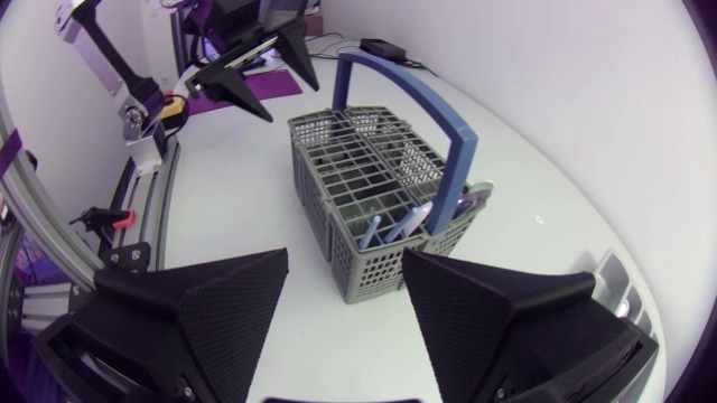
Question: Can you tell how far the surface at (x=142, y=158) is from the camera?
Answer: It's about 33.6 centimetres away.

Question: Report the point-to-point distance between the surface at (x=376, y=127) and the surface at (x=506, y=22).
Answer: I get 65.3 centimetres.

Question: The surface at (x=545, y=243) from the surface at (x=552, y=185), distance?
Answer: approx 21.9 centimetres

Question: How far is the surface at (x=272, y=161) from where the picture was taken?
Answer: Somewhere near 44.2 centimetres.

